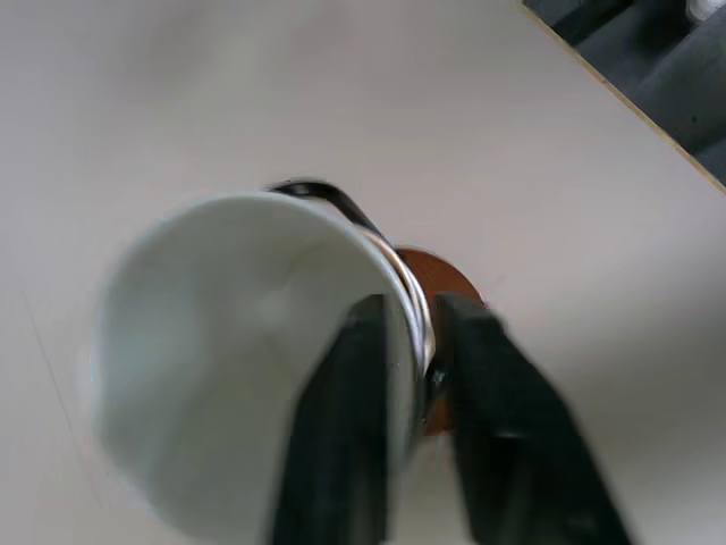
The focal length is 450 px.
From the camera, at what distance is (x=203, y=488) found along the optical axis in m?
0.105

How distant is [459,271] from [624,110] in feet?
0.395

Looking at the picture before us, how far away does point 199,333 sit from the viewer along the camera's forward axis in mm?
127

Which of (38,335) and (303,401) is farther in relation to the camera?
(38,335)

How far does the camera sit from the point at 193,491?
104 millimetres

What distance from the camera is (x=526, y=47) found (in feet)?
0.819

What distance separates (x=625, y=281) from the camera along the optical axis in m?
0.213

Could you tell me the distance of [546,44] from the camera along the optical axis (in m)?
0.247

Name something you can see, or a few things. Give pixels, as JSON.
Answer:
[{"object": "white paper cup", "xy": [244, 352]}, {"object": "pale worktop", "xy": [340, 91]}]

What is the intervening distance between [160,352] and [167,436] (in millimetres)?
21

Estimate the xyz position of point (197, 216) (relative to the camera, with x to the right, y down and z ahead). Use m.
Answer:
(-0.040, -0.014, 0.107)

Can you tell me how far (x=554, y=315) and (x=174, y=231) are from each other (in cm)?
17.9

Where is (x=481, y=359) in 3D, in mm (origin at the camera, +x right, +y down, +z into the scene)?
(19, 14, 71)

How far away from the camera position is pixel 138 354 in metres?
0.109

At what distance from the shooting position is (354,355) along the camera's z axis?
2.89 inches

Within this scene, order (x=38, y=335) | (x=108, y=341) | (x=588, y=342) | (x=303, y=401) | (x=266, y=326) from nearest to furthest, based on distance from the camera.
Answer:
1. (x=303, y=401)
2. (x=108, y=341)
3. (x=266, y=326)
4. (x=588, y=342)
5. (x=38, y=335)

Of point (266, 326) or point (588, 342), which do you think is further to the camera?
point (588, 342)
